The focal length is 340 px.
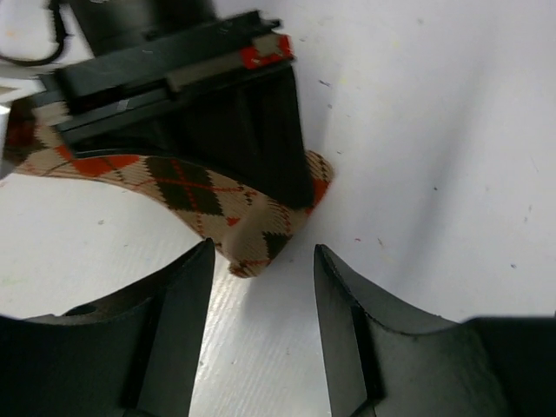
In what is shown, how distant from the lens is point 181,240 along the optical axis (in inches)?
8.57

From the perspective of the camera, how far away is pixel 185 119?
5.95 inches

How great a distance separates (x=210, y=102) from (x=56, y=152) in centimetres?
12.9

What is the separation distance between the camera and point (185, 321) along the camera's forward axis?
10.6cm

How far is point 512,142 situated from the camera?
209 millimetres

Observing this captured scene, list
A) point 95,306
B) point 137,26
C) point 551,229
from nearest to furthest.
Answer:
point 95,306 → point 137,26 → point 551,229

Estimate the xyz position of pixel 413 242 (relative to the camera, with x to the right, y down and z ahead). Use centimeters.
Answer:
(8.4, 2.0, 20.8)

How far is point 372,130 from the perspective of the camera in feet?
0.708

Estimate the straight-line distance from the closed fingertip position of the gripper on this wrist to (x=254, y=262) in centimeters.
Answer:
5.2

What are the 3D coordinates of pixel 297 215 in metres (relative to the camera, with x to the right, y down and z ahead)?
(0.012, 0.003, 0.202)

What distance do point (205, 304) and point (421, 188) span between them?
0.150 metres

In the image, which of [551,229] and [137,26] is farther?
[551,229]

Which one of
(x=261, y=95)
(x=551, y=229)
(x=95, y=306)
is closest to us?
(x=95, y=306)

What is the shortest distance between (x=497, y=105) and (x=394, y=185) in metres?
0.082

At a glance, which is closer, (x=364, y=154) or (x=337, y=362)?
(x=337, y=362)

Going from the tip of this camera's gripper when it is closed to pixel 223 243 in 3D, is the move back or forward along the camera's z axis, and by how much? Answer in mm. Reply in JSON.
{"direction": "forward", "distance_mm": 56}

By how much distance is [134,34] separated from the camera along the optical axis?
124mm

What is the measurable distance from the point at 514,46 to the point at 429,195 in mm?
111

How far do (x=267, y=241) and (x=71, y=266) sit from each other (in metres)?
0.131

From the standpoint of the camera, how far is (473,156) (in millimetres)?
210

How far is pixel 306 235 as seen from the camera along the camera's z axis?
21.3 centimetres

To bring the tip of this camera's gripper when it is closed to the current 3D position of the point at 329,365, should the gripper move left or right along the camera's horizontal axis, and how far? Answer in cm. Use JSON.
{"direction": "right", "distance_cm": 2.3}

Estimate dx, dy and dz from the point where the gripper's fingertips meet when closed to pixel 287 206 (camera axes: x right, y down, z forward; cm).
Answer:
(1.2, -2.0, 4.3)

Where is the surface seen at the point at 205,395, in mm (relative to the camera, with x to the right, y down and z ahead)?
(-44, 114, 208)

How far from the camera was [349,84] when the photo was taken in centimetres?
22.0

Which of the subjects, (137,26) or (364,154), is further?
(364,154)

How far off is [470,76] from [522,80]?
0.032 metres
